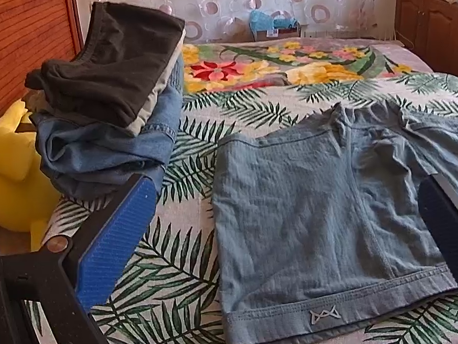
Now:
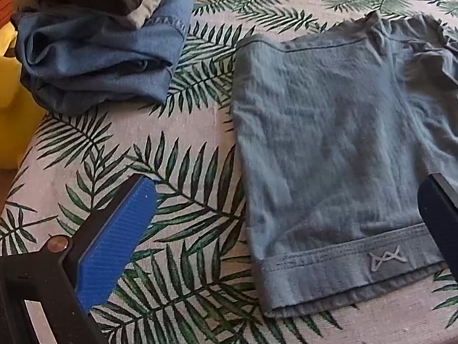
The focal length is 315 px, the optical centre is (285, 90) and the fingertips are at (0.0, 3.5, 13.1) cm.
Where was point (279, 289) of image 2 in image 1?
[239, 333]
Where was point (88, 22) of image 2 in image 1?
[95, 129]
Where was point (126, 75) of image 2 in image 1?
[128, 172]
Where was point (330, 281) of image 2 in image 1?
[278, 330]
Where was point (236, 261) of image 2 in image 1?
[212, 314]
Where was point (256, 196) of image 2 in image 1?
[227, 269]
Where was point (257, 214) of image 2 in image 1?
[227, 281]
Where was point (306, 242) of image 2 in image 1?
[262, 301]
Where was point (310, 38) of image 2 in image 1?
[281, 133]
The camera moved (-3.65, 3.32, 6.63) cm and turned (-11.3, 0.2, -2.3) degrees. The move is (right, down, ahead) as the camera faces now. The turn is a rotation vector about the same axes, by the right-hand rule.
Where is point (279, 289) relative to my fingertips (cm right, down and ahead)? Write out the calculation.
In image 1: (239, 333)
Lens distortion: too large to triangulate
Depth ≈ 13.8 cm
Right of the camera ≈ -0.3 cm
Down from the camera ≈ 10.2 cm
From the fingertips = (right, down, depth) - fingertips = (-0.3, 10.2, 13.8) - (0.0, 3.5, 13.1) = (-0.3, 6.7, 0.7) cm
Would closing now pinch that exact spot? no
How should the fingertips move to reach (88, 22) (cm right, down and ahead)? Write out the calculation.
In image 1: (95, 129)
Lens distortion: too large to triangulate
Depth ≈ 21.8 cm
Right of the camera ≈ -16.3 cm
Down from the camera ≈ -5.6 cm
From the fingertips = (right, down, depth) - fingertips = (-16.3, -5.6, 21.8) - (0.0, 3.5, 13.1) = (-16.3, -9.1, 8.7) cm
Would closing now pinch that exact spot? no
